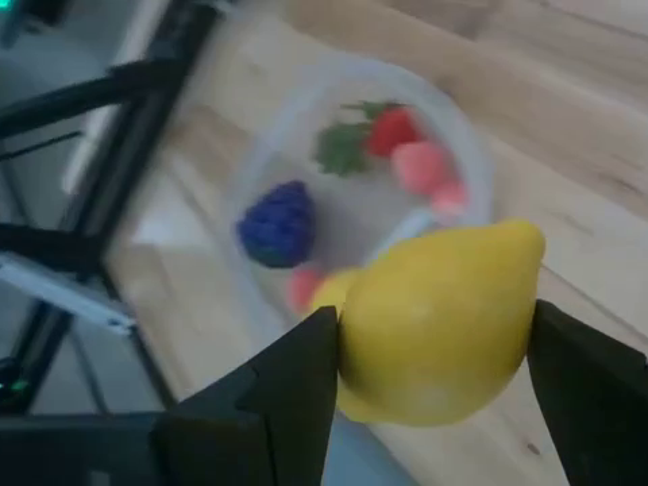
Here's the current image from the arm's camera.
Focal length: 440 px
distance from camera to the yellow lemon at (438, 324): 8.7 cm.
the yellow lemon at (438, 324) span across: 4.1 cm.
